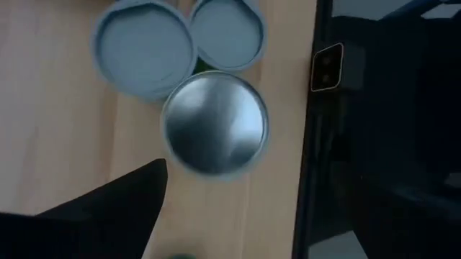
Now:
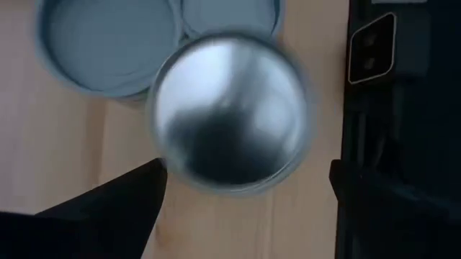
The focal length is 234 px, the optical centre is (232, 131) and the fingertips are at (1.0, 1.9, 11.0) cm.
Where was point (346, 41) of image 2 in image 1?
[311, 58]
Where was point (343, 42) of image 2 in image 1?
[308, 58]
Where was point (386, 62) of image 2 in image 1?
[335, 79]
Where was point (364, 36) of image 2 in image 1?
[322, 57]
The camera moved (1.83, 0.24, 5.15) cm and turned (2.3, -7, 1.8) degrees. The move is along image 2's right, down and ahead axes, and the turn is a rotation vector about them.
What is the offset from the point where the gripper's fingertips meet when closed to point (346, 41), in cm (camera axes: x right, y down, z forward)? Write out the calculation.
In image 1: (311, 58)
Lens distortion: small
Without the rotation = (311, 58) rotated by (-2.3, 7, -1.8) degrees = (341, 62)
Disparity in y = 62 - 41 = 21 px
Pixels from centre = 62 - 131 = -69 px
Depth = (focal length · move down - pixels from centre · move ahead) / disparity = (234 · 0.24 - (-69) · 5.15) / 21 = (56.16 - (-355.35)) / 21 = 411.51 / 21 = 19.6 cm
Right of the camera ≈ 9.7 cm
Down from the camera ≈ -7.7 cm
From the fingertips = (right, down, depth) - fingertips = (9.7, -7.7, 19.6) - (1.0, 1.9, 11.0) = (8.7, -9.6, 8.6) cm
Between the fingers? no
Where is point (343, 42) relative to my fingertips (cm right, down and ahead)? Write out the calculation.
In image 1: (308, 58)
Lens distortion: small
Without the rotation = (308, 58) rotated by (-2.3, 7, -1.8) degrees = (338, 62)
Disparity in y = 62 - 42 = 20 px
Pixels from centre = 62 - 131 = -69 px
Depth = (focal length · move down - pixels from centre · move ahead) / disparity = (234 · 0.24 - (-69) · 5.15) / 20 = (56.16 - (-355.35)) / 20 = 411.51 / 20 = 20.6 cm
Right of the camera = (x - centre x) · depth / focal length = (343 - 232) · 20.6 / 234 = 9.8 cm
Down from the camera = (y - centre y) · depth / focal length = (42 - 131) · 20.6 / 234 = -7.8 cm
From the fingertips = (right, down, depth) - fingertips = (9.8, -7.8, 20.6) - (1.0, 1.9, 11.0) = (8.8, -9.7, 9.6) cm
Between the fingers? no
